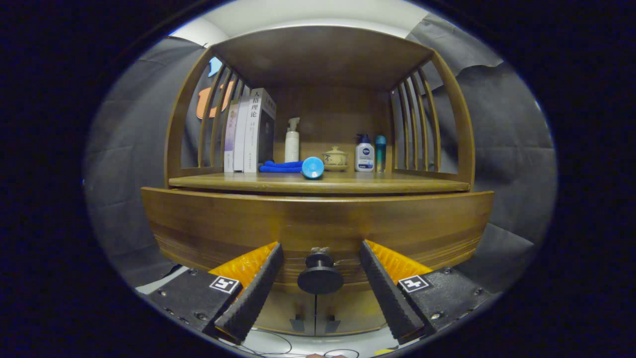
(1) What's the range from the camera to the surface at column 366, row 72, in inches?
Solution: about 15 in
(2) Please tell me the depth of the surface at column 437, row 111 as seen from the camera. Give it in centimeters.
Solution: about 68 cm
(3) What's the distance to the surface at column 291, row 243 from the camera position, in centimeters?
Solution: about 14 cm
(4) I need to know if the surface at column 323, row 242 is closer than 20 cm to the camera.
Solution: yes
